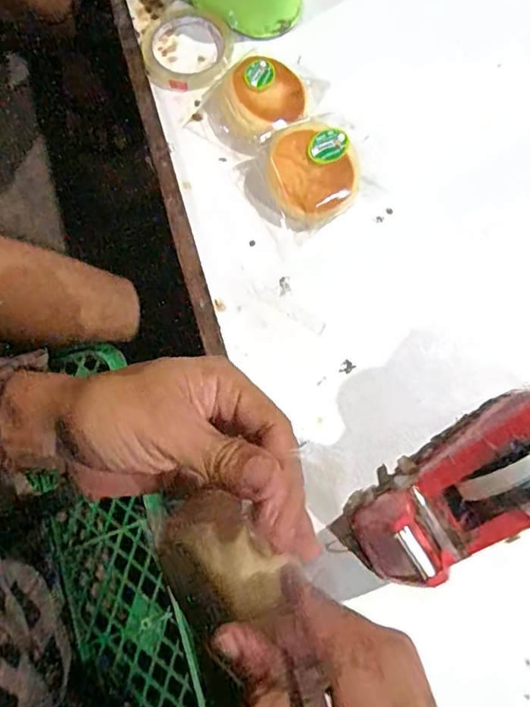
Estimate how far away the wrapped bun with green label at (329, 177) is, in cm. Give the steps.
Endpoints: (265, 196), (365, 147)
Actual span ≈ 10.8 cm
Span in the image = √((365 − 265)² + (196 − 147)²) = 111 px
Focal length ≈ 540 px
Depth = focal length × actual span ÷ span in the image = 540 × 10.8 ÷ 111 = 52.5 cm
